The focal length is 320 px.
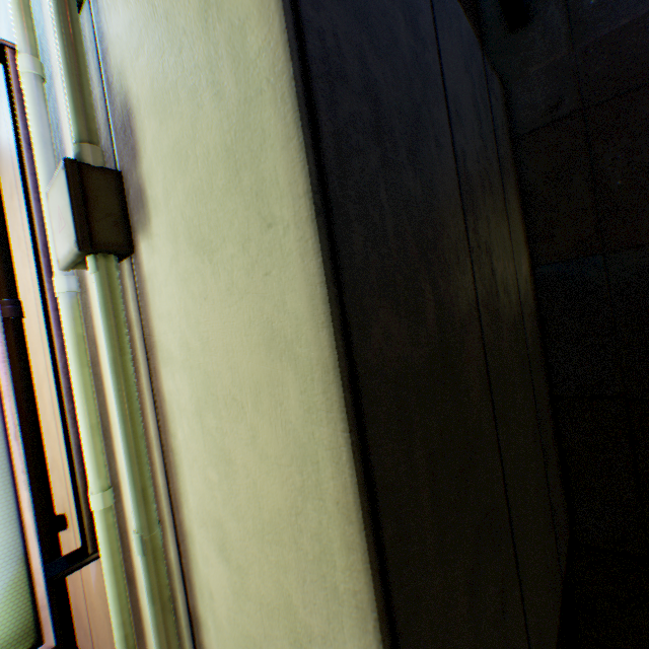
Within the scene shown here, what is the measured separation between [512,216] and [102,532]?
2957 mm

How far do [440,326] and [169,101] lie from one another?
3.36 ft

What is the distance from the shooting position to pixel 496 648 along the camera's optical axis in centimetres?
108

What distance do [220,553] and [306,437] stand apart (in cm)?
62

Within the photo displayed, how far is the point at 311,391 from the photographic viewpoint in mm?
675

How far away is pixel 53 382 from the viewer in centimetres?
233

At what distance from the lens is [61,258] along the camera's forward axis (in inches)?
47.0

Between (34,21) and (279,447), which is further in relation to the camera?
(34,21)

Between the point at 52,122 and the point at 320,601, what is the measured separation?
2341 mm

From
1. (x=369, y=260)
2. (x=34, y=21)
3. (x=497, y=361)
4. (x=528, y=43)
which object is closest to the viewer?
(x=369, y=260)

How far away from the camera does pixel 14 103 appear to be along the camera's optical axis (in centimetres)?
189

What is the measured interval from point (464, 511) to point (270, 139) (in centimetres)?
116

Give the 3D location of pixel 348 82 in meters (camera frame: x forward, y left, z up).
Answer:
(0.77, -0.06, 0.57)

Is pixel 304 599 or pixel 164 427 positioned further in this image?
pixel 164 427

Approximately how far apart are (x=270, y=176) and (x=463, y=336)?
873 mm

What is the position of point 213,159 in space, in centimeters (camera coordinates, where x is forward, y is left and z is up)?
(81, 28, 41)

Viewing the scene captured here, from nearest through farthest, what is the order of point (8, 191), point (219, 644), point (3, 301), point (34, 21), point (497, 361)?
1. point (219, 644)
2. point (497, 361)
3. point (34, 21)
4. point (3, 301)
5. point (8, 191)

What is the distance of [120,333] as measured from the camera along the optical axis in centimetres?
113

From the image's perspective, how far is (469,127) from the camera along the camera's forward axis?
1.58 metres

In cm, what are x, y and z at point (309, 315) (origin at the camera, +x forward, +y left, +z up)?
(66, 3, 2)

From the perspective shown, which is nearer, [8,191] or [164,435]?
[164,435]

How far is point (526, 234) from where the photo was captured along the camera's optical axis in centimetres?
255

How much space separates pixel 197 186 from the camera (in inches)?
34.1
